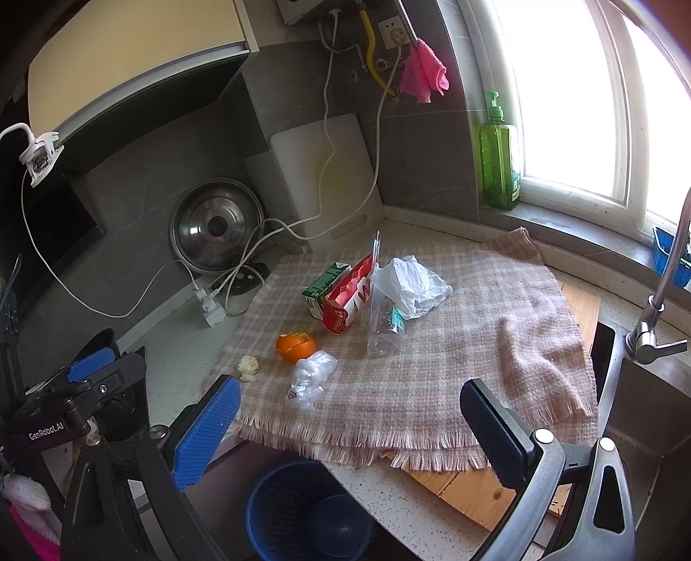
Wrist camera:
which way would the green plastic bottle have to go, left or right, to be in the middle of the frame horizontally?
Answer:
left
With an aperture of 6 centimetres, is the gripper too narrow for the plastic bag near (x=310, y=370)?
Answer:
nope
So if the plastic bag near (x=310, y=370) were to go to where the blue basket near (x=284, y=503) is, what's that move in the camera's left/right, up/down and forward/back? (in cm)
Answer:
9 centimetres to the left, 35 centimetres down, 8 centimetres forward
